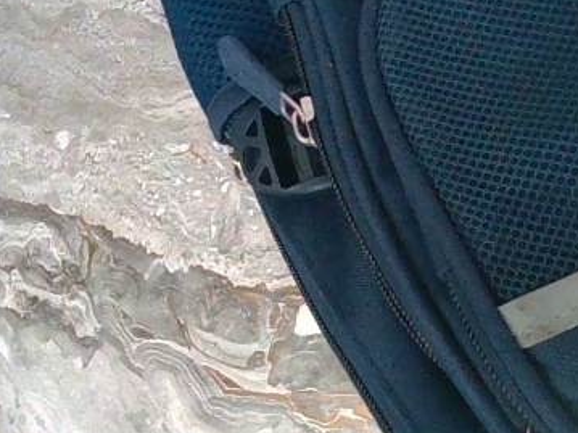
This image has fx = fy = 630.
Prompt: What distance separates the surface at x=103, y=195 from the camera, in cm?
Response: 31.6 centimeters

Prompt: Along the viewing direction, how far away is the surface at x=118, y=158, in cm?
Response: 31.3 centimeters

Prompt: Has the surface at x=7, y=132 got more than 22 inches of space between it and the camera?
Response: nope

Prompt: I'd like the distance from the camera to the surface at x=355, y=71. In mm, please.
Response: 158 millimeters

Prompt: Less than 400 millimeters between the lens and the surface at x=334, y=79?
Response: yep

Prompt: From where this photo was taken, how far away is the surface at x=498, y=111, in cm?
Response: 13.4 centimeters

